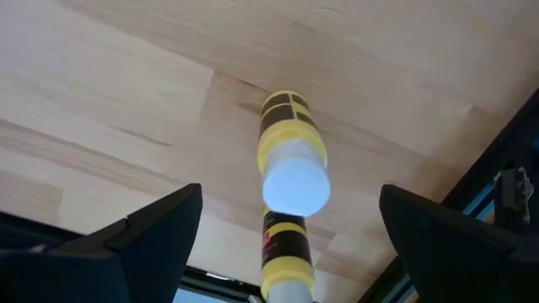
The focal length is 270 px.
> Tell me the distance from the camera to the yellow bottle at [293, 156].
10.6 centimetres
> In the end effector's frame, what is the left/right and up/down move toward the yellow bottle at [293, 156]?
0.1 centimetres to the left / 1.6 centimetres up
